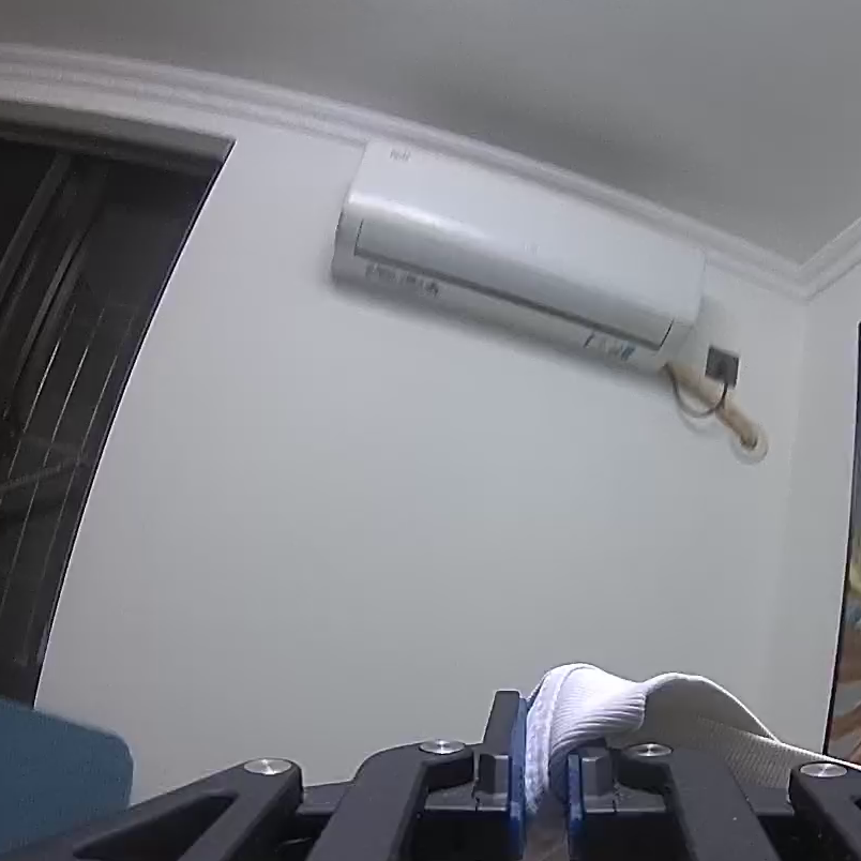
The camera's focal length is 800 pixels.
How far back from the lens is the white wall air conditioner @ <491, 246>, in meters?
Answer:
1.66 m
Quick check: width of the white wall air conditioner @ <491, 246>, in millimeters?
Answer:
337 mm
